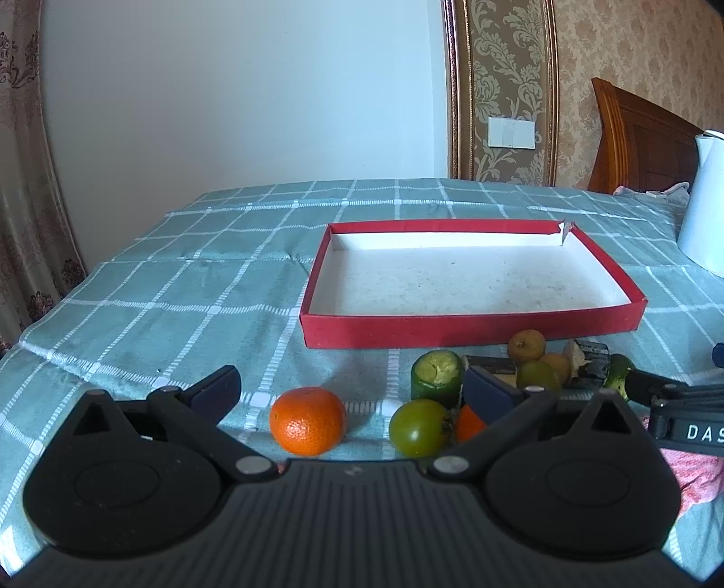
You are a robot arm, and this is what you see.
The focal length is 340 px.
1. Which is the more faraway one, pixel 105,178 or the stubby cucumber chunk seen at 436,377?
Pixel 105,178.
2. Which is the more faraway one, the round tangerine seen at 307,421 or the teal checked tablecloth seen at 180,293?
The teal checked tablecloth.
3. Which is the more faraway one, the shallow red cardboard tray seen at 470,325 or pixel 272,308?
Pixel 272,308.
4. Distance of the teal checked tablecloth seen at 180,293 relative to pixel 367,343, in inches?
9.0 in.
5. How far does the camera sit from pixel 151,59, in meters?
0.656 m.
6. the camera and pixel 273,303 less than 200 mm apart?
No.
